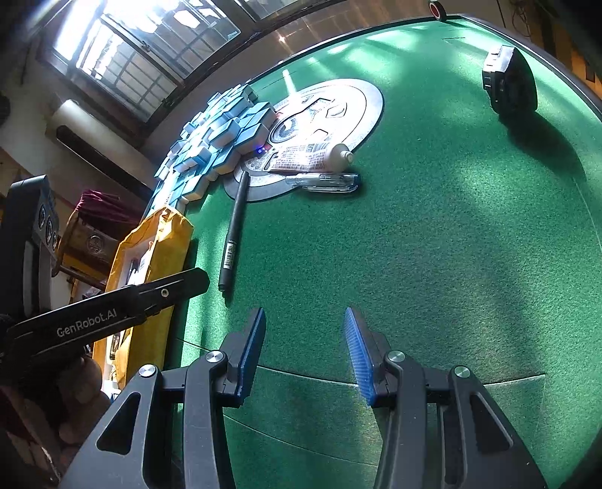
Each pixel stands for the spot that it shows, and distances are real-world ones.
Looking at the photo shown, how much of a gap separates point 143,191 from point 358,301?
1899 millimetres

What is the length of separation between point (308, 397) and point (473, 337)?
9.8cm

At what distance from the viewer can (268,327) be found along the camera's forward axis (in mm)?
155

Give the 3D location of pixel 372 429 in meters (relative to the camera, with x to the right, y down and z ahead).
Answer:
(0.037, 0.093, 0.093)

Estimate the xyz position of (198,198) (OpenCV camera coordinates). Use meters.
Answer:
(-0.152, -0.082, 0.309)

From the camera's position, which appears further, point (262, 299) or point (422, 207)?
point (262, 299)

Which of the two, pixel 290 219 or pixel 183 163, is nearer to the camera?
pixel 290 219

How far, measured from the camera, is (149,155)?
1.53 m

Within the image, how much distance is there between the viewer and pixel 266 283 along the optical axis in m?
0.17

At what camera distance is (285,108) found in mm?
298

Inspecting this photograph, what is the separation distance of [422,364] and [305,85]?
41.0cm

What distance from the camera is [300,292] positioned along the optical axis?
0.15 meters

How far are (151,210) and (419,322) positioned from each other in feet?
1.59

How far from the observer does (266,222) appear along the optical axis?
20.3 centimetres

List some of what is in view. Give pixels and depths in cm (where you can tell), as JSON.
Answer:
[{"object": "black pen", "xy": [233, 233], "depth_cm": 21.0}, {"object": "white tube", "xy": [312, 157], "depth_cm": 18.5}, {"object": "small red-ringed roll", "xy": [437, 9]}, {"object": "yellow box", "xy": [150, 240]}, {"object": "clear pen", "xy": [324, 180]}]

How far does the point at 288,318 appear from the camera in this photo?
0.492ft

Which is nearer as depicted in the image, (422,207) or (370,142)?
(422,207)

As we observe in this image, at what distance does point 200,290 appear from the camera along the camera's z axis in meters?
0.15
